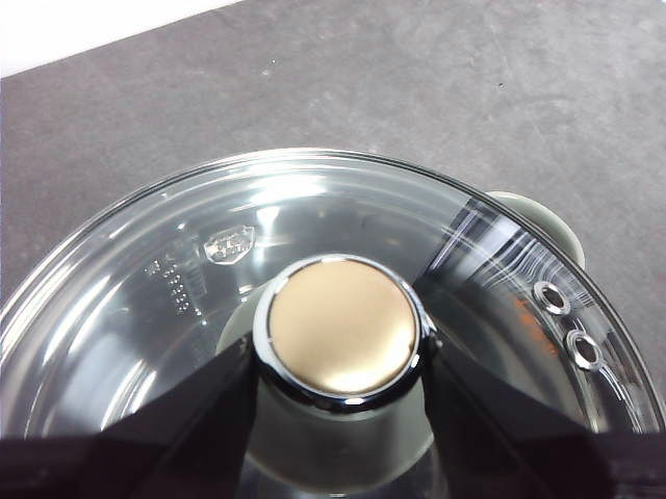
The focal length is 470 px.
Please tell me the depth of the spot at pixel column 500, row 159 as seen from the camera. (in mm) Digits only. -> 456
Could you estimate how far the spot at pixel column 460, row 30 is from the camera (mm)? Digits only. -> 577
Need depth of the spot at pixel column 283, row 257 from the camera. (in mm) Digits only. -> 220
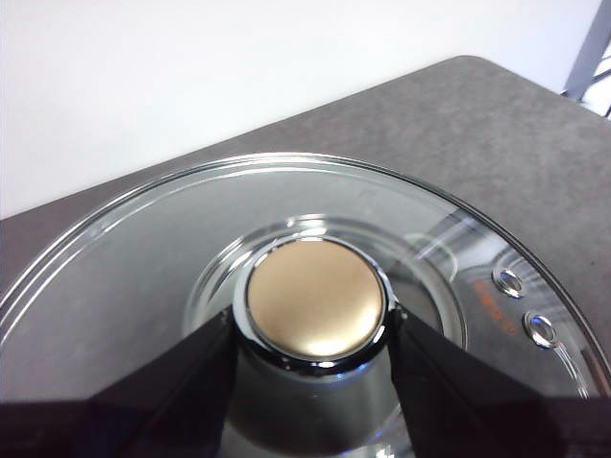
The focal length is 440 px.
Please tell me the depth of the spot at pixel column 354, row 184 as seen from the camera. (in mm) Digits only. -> 221
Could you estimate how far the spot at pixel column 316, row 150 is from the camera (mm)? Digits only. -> 764
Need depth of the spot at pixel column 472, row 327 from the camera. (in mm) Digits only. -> 176
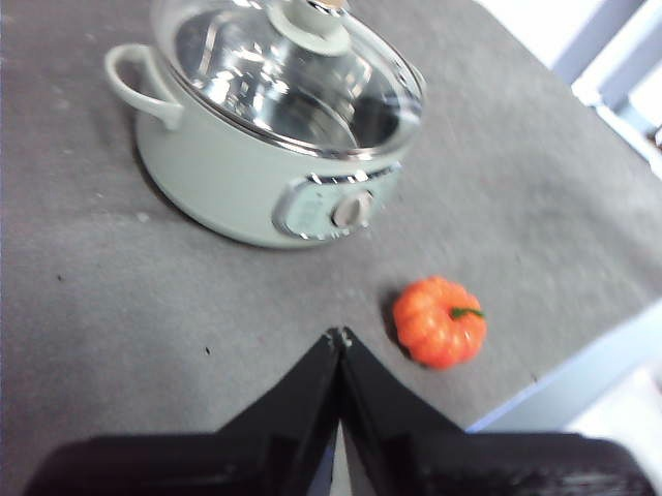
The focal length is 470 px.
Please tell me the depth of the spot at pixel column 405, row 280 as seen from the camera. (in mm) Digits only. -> 489
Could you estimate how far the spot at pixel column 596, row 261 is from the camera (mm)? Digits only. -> 624
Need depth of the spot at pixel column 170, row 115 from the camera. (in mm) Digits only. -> 347
